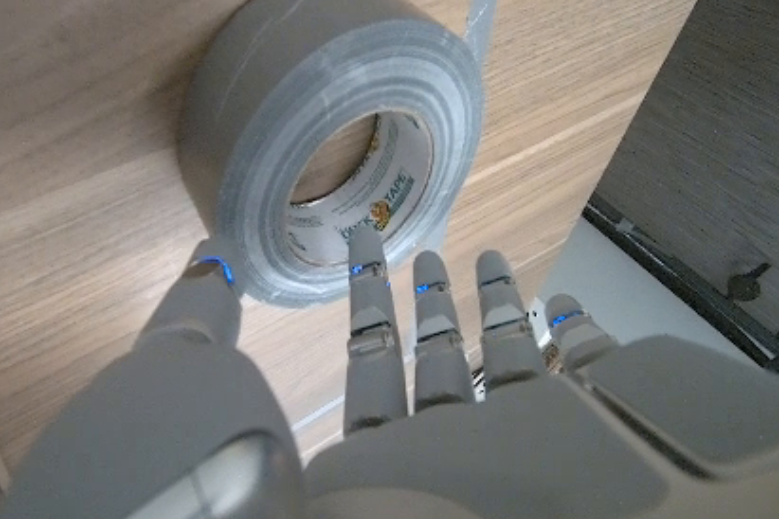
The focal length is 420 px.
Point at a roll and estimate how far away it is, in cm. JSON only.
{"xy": [326, 57], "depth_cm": 14.6}
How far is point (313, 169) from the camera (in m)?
0.24
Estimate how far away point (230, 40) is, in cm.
16.0
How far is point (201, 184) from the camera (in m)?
0.17
